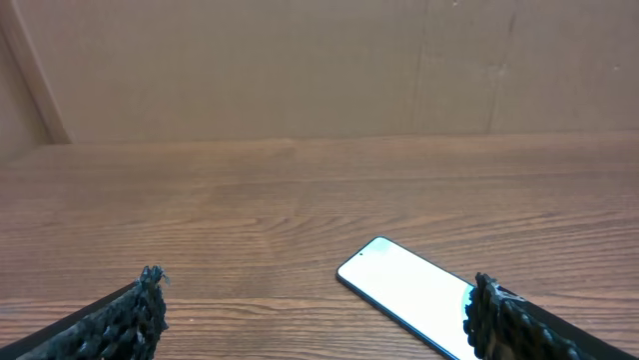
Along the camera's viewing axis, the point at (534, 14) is 52.3 centimetres out.
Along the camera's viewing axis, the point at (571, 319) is 27.0 centimetres out.
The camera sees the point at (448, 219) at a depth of 39.3 centimetres.
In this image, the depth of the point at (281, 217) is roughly 40.8 centimetres.
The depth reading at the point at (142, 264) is 34.5 centimetres.
